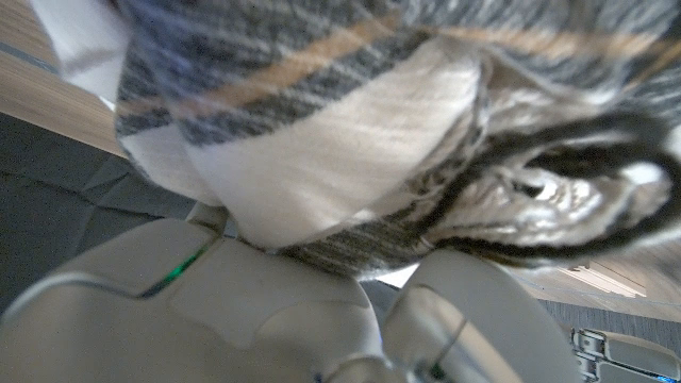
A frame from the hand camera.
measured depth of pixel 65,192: 44.0 cm
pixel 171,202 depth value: 50.9 cm
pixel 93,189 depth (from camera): 45.6 cm
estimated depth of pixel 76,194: 44.6 cm
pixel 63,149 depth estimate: 43.7 cm
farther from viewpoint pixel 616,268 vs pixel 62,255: pixel 62,255
